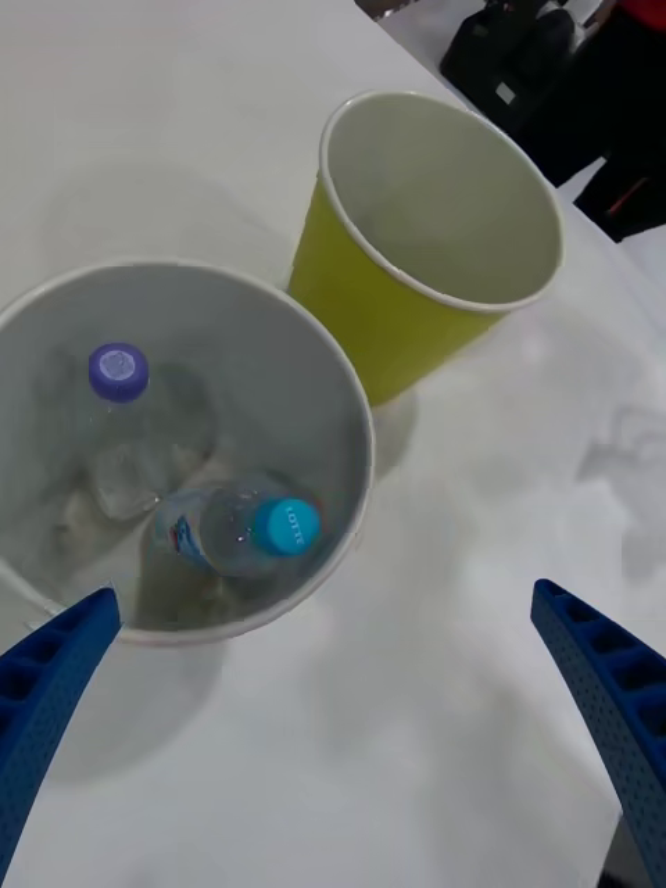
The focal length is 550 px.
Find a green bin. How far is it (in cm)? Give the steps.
Position in the image: (389, 321)
Edge pixels: (331, 120), (485, 330)
Apparent size = sqrt((485 - 331)**2 + (330 - 120)**2) = 260 px
Actual size ~ 18.8 cm
Depth = focal length * actual size / apparent size = 550 * 18.8 / 260 = 39.8 cm
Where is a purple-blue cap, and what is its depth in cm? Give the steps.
Position in the image: (118, 371)
Edge pixels: (119, 343), (119, 403)
Apparent size = 403 - 343 = 60 px
Actual size ~ 3.2 cm
Depth = focal length * actual size / apparent size = 550 * 3.2 / 60 = 29.3 cm
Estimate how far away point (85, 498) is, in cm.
45.0
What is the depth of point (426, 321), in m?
0.39
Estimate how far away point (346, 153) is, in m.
0.44
